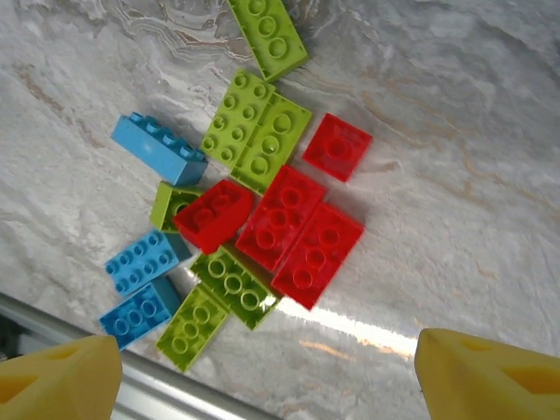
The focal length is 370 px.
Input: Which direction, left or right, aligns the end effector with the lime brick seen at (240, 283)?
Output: left
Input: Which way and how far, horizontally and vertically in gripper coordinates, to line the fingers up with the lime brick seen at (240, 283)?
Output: left 1.7 cm, down 8.5 cm
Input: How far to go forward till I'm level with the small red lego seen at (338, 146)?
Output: 14.8 cm
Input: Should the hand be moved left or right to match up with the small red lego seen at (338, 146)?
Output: right
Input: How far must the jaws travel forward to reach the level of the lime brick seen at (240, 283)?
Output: 14.4 cm
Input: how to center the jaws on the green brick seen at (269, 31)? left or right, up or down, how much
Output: right 0.3 cm, up 7.7 cm
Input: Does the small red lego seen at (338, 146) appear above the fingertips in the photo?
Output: yes
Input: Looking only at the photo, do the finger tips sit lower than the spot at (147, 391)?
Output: no
